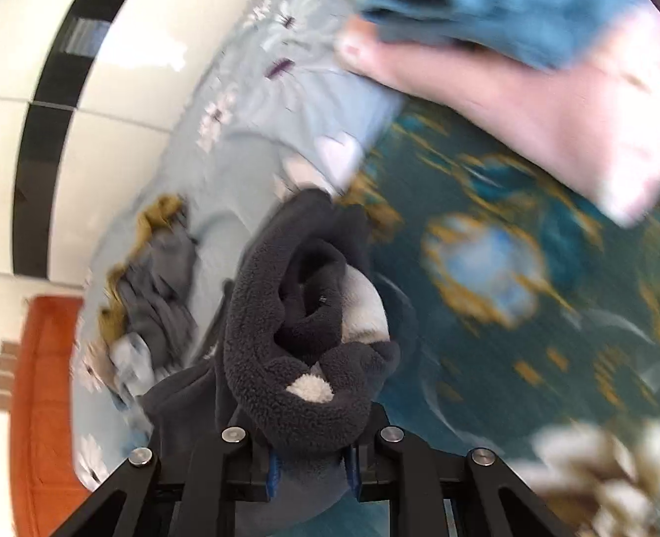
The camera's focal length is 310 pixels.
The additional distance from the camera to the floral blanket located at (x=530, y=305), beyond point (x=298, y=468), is 3 inches.
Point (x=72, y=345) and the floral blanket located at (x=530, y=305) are 61 inches apart.
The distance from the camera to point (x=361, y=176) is 11 inches.
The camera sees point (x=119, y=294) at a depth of 16 inches.
